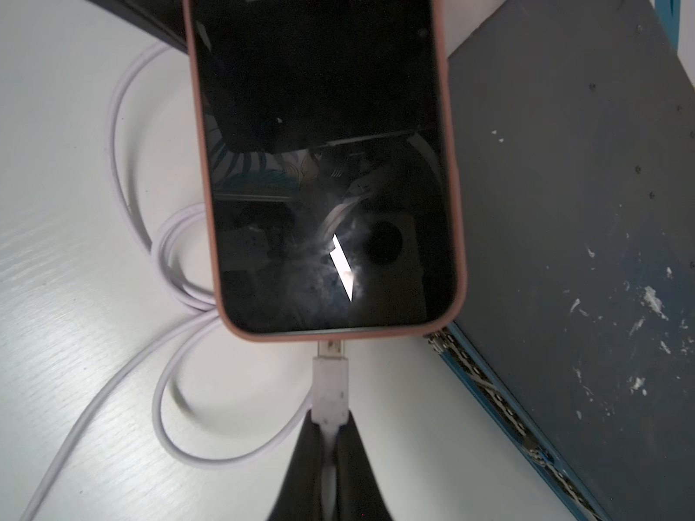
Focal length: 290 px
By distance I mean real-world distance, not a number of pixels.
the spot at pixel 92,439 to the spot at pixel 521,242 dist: 25.5 centimeters
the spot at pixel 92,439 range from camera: 13.7 centimeters
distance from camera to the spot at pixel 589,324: 20.7 centimeters
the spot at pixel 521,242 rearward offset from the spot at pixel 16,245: 5.9 centimeters
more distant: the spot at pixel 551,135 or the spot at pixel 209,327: the spot at pixel 551,135
